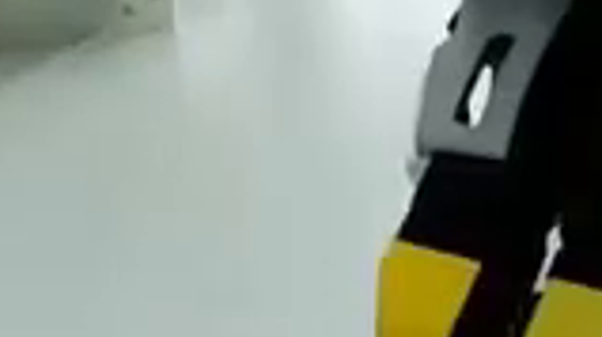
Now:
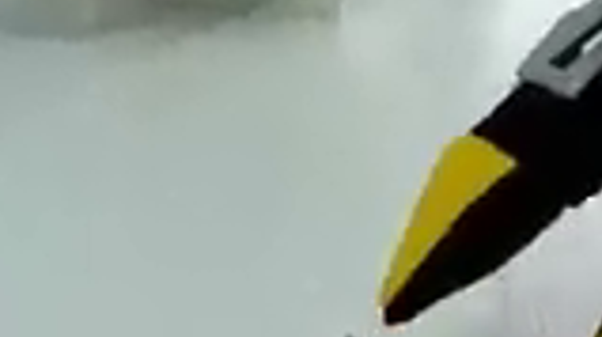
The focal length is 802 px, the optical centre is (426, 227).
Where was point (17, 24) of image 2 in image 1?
out of view
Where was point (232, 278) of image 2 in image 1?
[102, 334]
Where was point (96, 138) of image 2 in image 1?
out of view
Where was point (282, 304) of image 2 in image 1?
out of view
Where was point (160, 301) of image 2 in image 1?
out of view
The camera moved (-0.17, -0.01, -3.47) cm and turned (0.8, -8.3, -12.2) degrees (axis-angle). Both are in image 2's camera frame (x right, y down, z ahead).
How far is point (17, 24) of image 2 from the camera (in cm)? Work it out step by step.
Match in image 1: out of view, so can't triangulate
Estimated depth ≈ 58.6 cm
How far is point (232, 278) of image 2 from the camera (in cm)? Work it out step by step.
Match in image 1: (102, 334)
Lens distortion: too large to triangulate
Estimated depth ≈ 27.2 cm
